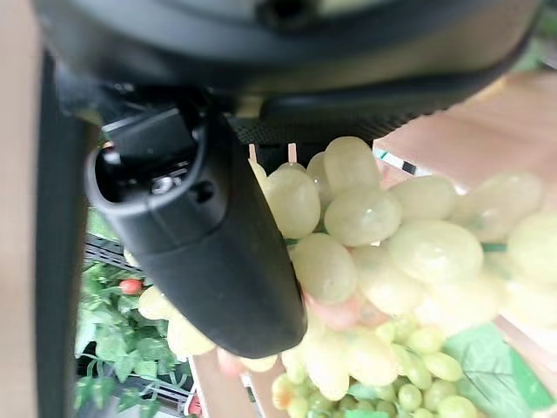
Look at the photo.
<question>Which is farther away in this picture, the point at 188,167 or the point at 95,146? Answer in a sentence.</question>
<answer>Comparing the point at 95,146 and the point at 188,167, the more distant object is the point at 95,146.</answer>
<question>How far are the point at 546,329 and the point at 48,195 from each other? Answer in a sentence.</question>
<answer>The vector from the point at 546,329 to the point at 48,195 has a length of 17.9 centimetres.</answer>
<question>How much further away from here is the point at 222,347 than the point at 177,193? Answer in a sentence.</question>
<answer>The distance from the camera to the point at 222,347 exceeds that to the point at 177,193 by 3.1 centimetres.</answer>
